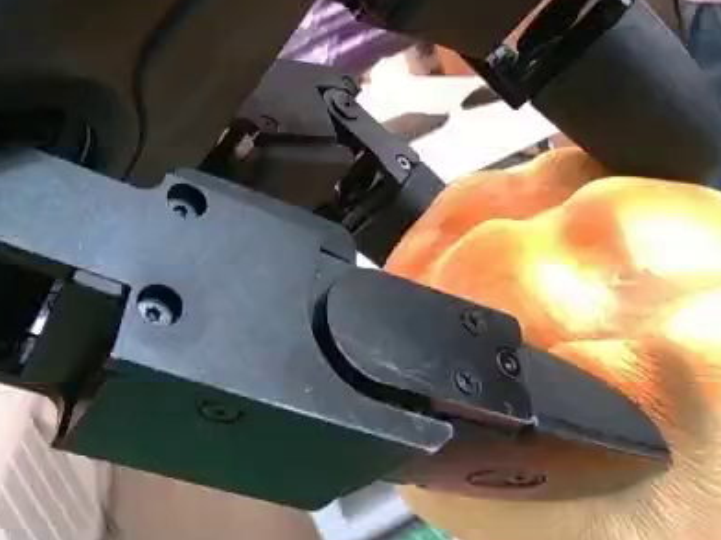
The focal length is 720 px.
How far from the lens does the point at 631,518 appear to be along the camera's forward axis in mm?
113

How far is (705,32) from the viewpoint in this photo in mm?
857

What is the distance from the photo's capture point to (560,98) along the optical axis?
13.3 centimetres

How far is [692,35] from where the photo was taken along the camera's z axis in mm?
884

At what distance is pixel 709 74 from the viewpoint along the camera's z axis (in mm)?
868

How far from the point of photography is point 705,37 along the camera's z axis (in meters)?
0.860

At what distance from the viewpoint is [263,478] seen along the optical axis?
0.264 feet

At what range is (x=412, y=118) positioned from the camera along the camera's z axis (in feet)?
4.262
